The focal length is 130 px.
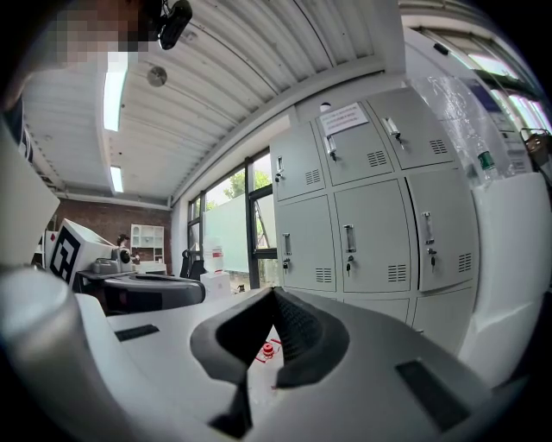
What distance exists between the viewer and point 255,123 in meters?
1.403

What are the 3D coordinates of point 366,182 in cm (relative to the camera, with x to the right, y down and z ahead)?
(35.5, -15.4, 44.2)

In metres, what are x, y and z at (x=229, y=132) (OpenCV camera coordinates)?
(-0.693, -1.344, 1.679)

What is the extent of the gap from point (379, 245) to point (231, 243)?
203.2cm

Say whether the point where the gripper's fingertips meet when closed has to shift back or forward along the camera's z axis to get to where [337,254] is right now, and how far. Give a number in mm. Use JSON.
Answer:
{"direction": "forward", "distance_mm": 383}

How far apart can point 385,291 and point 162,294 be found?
1.990 ft

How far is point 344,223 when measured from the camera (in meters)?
0.485

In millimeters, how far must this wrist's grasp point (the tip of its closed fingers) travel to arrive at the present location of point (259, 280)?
1892

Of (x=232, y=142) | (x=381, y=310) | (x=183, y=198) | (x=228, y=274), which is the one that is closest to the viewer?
(x=381, y=310)

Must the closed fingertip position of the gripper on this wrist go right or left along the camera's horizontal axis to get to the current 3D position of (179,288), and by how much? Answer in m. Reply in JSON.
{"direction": "left", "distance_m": 0.084}

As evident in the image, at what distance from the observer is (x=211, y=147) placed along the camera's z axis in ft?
6.301

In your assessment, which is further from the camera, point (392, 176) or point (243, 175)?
point (243, 175)

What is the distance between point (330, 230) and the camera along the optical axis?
20.32 inches

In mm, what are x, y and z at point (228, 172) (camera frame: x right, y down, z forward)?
(-863, -912, 2234)

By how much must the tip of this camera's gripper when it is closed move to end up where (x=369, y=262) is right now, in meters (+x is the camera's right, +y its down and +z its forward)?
(0.356, 0.100, 0.307)

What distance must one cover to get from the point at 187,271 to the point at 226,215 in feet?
4.203

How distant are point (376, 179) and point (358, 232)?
0.218 m

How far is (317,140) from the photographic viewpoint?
1.887 feet

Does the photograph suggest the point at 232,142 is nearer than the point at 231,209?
Yes

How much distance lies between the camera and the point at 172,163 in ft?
6.728

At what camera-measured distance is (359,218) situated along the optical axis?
45.3cm

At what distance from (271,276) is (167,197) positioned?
3.958m

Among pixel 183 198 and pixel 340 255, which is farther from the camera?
pixel 183 198

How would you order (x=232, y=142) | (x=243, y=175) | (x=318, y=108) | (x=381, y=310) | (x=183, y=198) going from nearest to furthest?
(x=381, y=310) < (x=318, y=108) < (x=232, y=142) < (x=243, y=175) < (x=183, y=198)

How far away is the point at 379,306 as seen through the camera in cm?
36.5

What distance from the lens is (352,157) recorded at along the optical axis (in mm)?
477

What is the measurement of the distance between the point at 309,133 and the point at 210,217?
252.5cm
